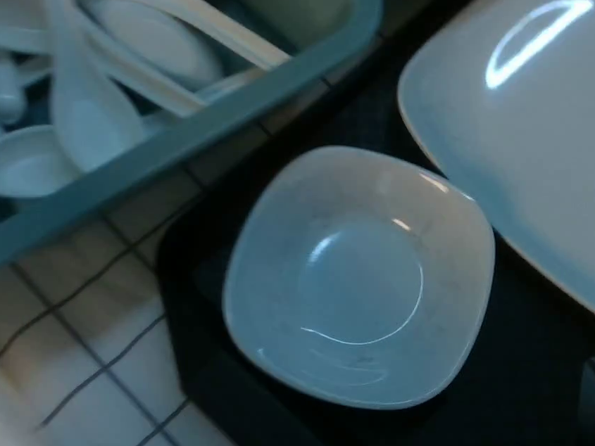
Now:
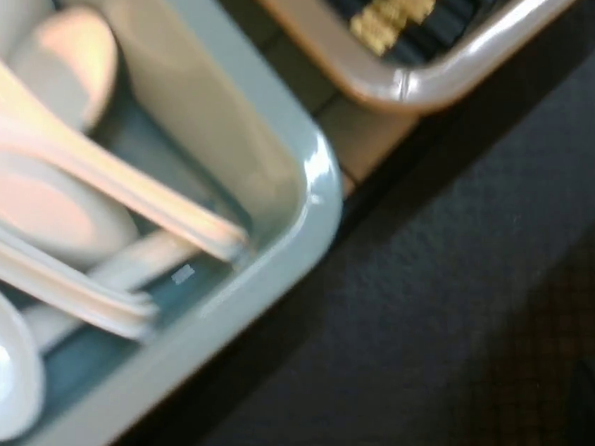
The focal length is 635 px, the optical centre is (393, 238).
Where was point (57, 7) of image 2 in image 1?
out of view
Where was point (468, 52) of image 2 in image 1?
out of view
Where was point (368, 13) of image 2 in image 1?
out of view
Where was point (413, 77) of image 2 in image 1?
out of view
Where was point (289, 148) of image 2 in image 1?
out of view
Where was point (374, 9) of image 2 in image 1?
out of view
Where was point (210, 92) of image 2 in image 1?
out of view
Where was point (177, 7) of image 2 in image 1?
out of view
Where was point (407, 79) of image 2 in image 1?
out of view
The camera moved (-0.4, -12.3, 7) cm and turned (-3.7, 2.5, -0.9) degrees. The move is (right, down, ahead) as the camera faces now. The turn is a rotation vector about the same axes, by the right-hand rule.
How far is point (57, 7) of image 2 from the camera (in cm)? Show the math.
Match in image 1: out of view, so can't triangulate
Estimated depth ≈ 27.5 cm
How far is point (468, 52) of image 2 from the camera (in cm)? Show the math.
Match in image 1: out of view, so can't triangulate
Estimated depth ≈ 22.4 cm
